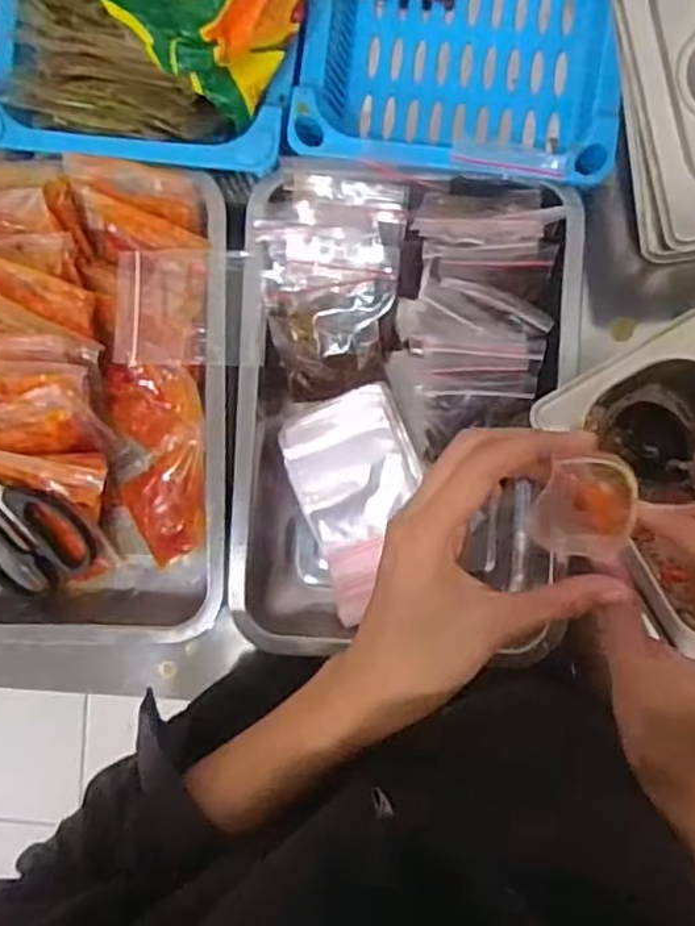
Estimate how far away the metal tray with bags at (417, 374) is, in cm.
46.4
